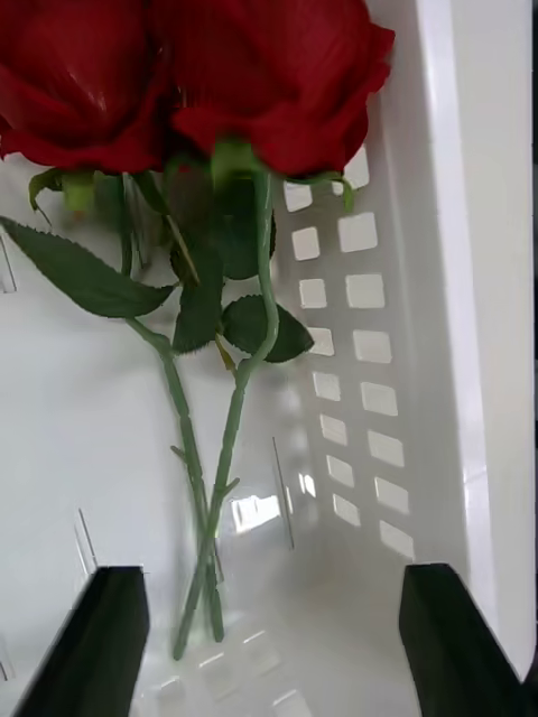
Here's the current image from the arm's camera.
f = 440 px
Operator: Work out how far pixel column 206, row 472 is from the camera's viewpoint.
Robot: approximately 23.8 cm
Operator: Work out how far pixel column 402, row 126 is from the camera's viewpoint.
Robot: approximately 15.5 cm
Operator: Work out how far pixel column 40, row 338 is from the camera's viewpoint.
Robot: approximately 19.6 cm
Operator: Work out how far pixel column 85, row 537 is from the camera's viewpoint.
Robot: approximately 21.5 cm
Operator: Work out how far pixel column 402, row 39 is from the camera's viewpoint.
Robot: approximately 14.4 cm
